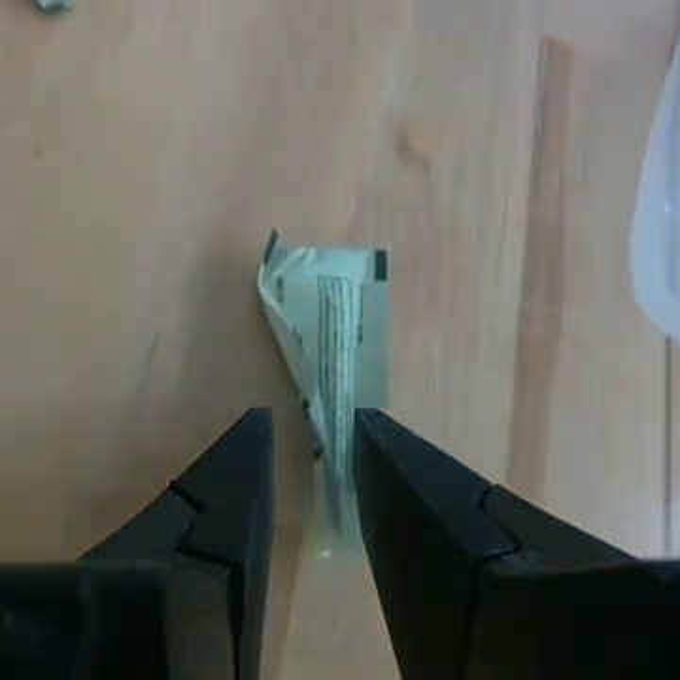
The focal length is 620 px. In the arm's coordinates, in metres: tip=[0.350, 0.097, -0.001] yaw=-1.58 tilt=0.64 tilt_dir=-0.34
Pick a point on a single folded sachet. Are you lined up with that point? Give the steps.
Single folded sachet: at (327, 331)
Going straight down, the gripper lands at: (315, 446)
Error right in the image: about 0.002 m
Error up in the image: about 0.022 m
Image right, in the arm's axes = (cos(yaw), sin(yaw)) = (cos(-1.58), sin(-1.58)) = (-0.009, -1.000)
Image up, in the arm's axes = (-sin(yaw), cos(yaw)) = (1.000, -0.009)
Move = error right * image right + error up * image up = 0.002 * (-0.009, -1.000) + 0.022 * (1.000, -0.009) = (0.022, -0.002) m
Target = tip + move = (0.350, 0.097) + (0.022, -0.002) = (0.372, 0.095) m
Distance to move = sqrt(0.022^2 + (-0.002)^2) = 0.022 m
Lined up (within 0.02 m)? 0.022 >= 0.02, so no
